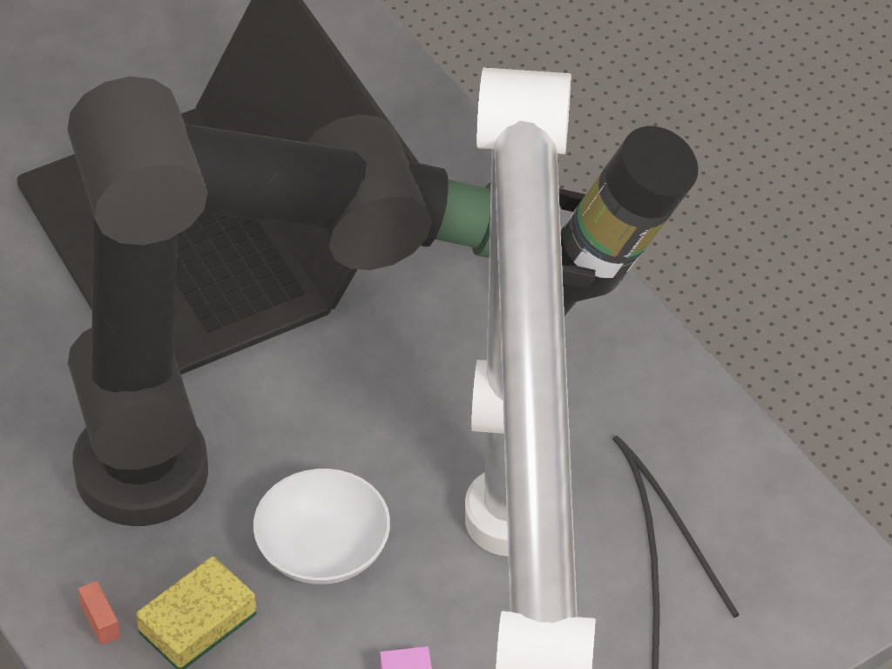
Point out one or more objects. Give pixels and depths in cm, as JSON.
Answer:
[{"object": "bowl", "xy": [321, 525], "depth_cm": 286.7}, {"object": "sponge", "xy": [196, 613], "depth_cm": 276.6}]

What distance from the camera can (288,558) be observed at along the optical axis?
2.841m

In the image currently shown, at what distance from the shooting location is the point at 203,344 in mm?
2999

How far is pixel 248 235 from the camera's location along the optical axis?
3.091 metres

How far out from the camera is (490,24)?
418.2 cm

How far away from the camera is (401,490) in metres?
2.899

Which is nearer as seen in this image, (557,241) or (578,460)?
(557,241)

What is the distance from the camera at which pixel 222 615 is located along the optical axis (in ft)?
9.072

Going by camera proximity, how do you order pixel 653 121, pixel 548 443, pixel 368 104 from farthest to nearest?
pixel 653 121
pixel 368 104
pixel 548 443

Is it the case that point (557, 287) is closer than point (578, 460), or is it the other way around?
point (557, 287)

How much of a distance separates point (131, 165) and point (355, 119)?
1.094ft

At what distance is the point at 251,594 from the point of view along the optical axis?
278.0cm

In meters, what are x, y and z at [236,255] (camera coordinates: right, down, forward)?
(-0.217, -0.082, 3.073)

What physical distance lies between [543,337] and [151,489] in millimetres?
637

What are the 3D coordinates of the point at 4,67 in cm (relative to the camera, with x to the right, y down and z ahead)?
(-48.6, -29.4, 326.2)

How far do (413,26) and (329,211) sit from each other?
150.7 cm

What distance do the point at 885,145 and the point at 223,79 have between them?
1.206m

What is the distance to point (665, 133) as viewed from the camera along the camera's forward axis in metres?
2.744
